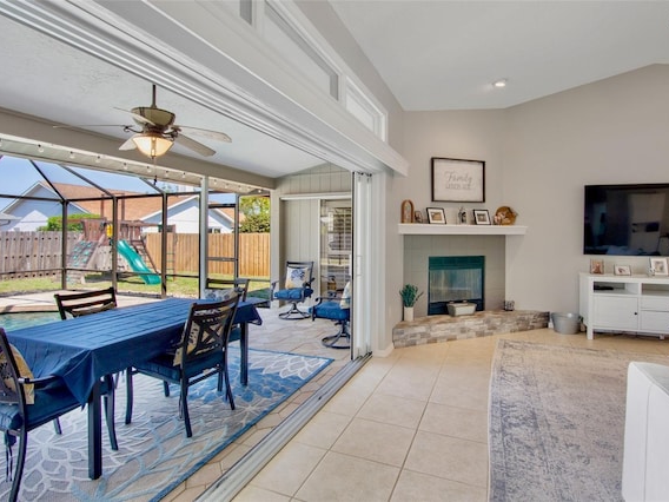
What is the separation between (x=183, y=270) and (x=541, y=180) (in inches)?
253

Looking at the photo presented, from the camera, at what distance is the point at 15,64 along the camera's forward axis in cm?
281

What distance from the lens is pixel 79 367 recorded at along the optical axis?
6.88 ft

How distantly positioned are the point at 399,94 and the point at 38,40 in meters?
3.45

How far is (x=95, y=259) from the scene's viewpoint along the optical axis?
7.26m

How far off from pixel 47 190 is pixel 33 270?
1441 millimetres

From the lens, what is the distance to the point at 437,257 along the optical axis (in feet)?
17.3

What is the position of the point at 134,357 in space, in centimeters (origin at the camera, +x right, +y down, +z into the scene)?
(-127, 68, 236)

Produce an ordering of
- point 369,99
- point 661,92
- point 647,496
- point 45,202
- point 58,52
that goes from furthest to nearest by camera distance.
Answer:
point 45,202 → point 661,92 → point 369,99 → point 58,52 → point 647,496

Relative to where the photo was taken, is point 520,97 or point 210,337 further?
point 520,97

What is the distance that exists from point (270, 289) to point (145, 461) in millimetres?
4834

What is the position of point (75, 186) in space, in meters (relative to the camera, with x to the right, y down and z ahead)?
(-4.79, -1.19, 6.88)

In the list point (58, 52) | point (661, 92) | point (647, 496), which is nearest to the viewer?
point (647, 496)

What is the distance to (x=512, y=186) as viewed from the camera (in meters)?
5.50

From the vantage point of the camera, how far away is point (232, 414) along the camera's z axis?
2.89m

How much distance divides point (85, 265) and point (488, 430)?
24.9 ft

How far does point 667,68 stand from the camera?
15.7ft

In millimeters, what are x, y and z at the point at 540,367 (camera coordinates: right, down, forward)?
(2143, 1209, 3856)

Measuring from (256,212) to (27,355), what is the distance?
18.0ft

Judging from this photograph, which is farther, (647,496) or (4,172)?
(4,172)

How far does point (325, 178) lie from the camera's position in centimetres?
677

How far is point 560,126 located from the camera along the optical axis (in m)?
5.27

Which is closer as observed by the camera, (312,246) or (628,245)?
(628,245)
